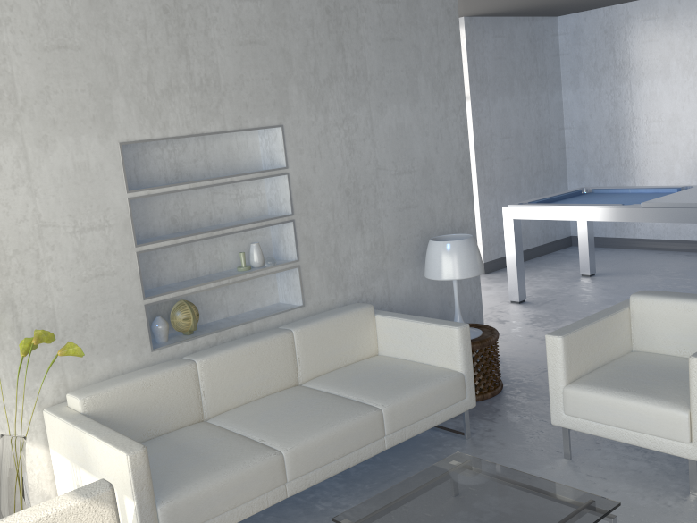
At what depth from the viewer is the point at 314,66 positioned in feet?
14.0

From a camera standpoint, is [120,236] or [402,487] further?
[120,236]

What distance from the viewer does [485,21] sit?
7.73 m

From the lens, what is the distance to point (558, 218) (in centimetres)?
619

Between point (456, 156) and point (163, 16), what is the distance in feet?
7.08

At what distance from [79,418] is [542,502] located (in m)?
1.85

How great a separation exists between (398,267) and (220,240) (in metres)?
1.16

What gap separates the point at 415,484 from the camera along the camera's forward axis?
3206 mm

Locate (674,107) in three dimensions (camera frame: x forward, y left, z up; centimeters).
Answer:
(777, -318, 150)

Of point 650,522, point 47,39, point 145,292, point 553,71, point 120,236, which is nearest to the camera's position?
point 650,522

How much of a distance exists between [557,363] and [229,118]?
1.97 meters

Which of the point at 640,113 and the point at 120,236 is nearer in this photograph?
the point at 120,236

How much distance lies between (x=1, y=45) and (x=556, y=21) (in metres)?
6.65

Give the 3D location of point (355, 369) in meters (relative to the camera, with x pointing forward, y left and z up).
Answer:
(4.13, -0.03, -0.56)

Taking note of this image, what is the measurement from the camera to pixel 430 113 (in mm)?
4909

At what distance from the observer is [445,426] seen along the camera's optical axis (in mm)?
4238

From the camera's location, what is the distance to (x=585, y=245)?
7291 millimetres

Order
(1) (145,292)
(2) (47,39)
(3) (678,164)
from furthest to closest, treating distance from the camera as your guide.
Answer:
(3) (678,164)
(1) (145,292)
(2) (47,39)

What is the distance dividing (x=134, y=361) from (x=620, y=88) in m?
6.26

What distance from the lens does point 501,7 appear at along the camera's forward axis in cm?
714

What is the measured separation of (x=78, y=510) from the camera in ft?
8.07

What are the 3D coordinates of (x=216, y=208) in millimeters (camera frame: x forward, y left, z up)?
(4175, 697, 279)

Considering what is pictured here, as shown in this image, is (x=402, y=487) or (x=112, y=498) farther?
(x=402, y=487)
